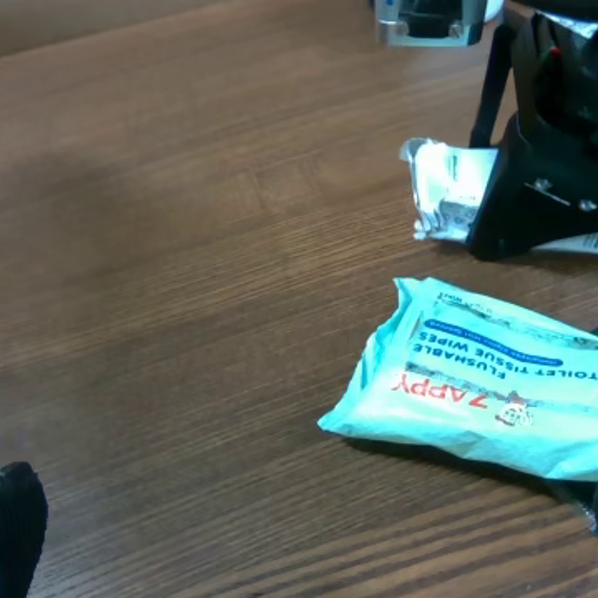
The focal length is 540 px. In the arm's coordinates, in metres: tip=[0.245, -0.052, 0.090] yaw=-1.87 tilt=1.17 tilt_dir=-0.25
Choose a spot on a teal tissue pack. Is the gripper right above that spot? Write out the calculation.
Teal tissue pack: at (530, 382)
Going straight down, the gripper lands: below the picture
Gap right in the picture: about 0.063 m
Gap up in the picture: about 0.060 m
Picture right, in the arm's axes = (cos(yaw), sin(yaw)) = (cos(-1.87), sin(-1.87)) = (-0.295, -0.956)
Picture up, in the arm's axes = (-sin(yaw), cos(yaw)) = (0.956, -0.295)
Move = gap right * picture right + gap up * picture up = 0.063 * (-0.295, -0.956) + 0.060 * (0.956, -0.295) = (0.039, -0.078) m
Target = tip + move = (0.245, -0.052) + (0.039, -0.078) = (0.284, -0.130) m
Length of the move = sqrt(0.039^2 + (-0.078)^2) = 0.087 m
Lined up (within 0.02 m)? 0.087 >= 0.02, so no
